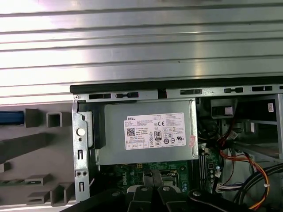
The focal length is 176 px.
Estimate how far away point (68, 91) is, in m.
0.38
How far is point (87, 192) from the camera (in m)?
0.20
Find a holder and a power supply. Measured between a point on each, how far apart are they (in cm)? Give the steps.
Holder: pixel (35, 145), depth: about 33.1 cm
Power supply: pixel (148, 132), depth: about 22.2 cm
Offset in the image plane: about 21.5 cm
Depth offset = 33.1 - 22.2 = 10.9 cm
Total distance = sqrt(offset in the image plane^2 + depth offset^2) = sqrt(21.5^2 + 10.9^2) = 24.1 cm
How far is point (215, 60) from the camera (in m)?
0.39
